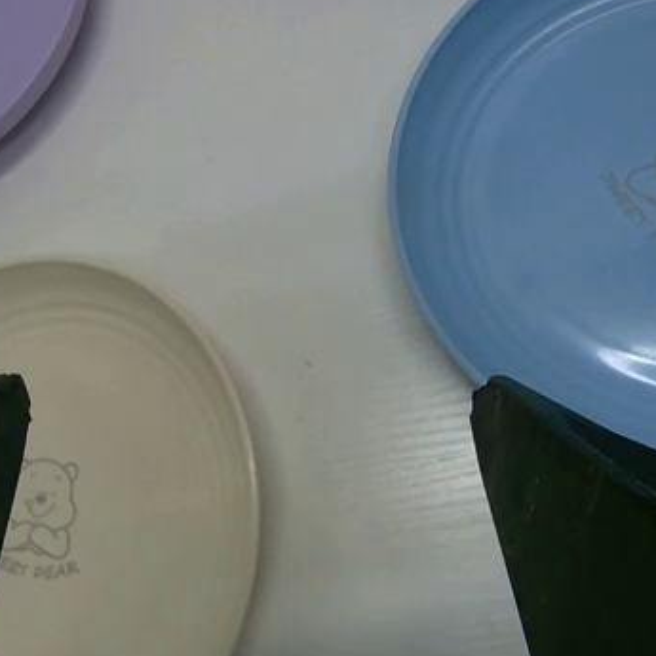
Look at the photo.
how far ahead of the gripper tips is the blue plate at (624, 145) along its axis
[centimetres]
12 centimetres

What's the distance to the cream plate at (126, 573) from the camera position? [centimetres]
27 centimetres

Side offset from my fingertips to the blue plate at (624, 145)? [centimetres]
right: 13 centimetres

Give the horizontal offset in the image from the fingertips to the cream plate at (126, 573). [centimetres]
left: 5 centimetres

